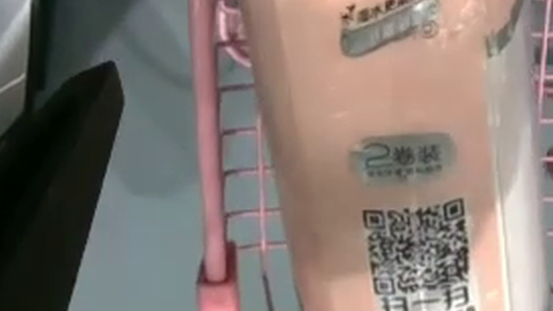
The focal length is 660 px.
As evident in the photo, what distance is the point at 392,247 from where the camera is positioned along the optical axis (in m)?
0.17

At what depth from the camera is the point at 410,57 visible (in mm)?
157

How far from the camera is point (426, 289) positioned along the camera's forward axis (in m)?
0.18

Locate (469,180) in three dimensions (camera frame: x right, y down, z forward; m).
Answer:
(0.049, 0.007, 0.168)

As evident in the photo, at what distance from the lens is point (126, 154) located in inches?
36.66

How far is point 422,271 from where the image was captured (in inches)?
6.87

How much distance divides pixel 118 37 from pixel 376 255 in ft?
2.47

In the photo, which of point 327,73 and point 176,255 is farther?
point 176,255

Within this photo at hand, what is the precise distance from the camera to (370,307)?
0.591 ft

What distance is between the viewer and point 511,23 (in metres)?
0.16

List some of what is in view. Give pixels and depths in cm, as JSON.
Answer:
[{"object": "tissue pack", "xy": [386, 51], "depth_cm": 15.7}]

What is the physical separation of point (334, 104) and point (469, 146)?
36 mm

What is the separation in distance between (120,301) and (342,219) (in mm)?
900

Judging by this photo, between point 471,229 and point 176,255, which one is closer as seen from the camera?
point 471,229

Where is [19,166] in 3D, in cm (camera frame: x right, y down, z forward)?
(-3.8, 0.2, 10.1)

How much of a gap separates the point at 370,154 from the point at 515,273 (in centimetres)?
5.6

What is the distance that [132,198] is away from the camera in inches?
37.65
